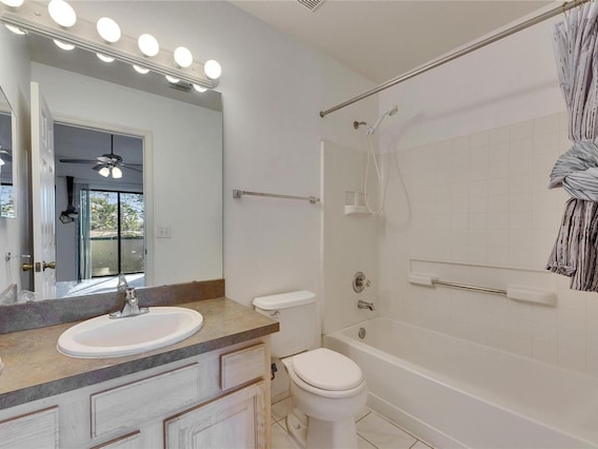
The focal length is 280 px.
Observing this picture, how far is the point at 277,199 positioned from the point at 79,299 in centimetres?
116

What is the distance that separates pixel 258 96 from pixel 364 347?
70.3 inches

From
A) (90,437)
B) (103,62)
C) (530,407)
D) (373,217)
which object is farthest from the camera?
(373,217)

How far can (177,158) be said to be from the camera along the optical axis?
1.44m

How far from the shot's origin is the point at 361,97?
1.90 meters

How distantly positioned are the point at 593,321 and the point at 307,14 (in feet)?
7.87

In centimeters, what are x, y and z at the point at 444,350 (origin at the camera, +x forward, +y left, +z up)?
(207, -107, -93)

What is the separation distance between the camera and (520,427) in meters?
1.24

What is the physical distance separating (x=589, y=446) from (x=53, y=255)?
2.24 metres

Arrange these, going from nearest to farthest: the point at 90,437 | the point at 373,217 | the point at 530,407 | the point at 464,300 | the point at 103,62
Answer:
1. the point at 90,437
2. the point at 103,62
3. the point at 530,407
4. the point at 464,300
5. the point at 373,217

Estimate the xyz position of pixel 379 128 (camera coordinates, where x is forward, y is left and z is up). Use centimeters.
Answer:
(253, -72, 87)

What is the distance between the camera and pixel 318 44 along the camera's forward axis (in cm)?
199

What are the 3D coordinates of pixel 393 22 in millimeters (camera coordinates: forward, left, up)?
(1812, -607, 1303)

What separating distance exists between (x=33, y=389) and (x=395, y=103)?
108 inches

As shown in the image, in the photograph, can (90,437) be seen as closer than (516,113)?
Yes

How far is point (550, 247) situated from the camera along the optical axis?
5.50 ft

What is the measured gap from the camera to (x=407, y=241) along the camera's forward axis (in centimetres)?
234

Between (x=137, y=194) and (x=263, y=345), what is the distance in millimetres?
926

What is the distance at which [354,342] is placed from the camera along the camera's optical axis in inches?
77.4

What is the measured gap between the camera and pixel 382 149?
2526 millimetres

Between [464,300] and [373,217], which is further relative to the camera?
[373,217]

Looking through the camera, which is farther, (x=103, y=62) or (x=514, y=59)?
(x=514, y=59)

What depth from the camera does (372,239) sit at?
2462mm
